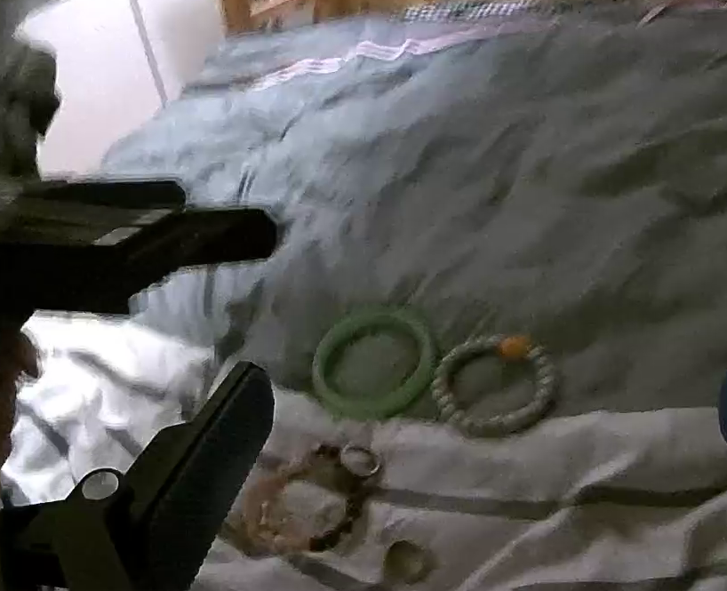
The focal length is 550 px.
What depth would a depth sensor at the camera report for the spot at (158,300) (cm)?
41.2
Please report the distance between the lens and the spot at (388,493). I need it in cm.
26.0
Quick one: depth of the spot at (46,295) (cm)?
12.8
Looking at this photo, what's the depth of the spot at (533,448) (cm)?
24.1
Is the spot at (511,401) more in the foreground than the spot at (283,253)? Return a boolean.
True
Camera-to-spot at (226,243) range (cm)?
16.7
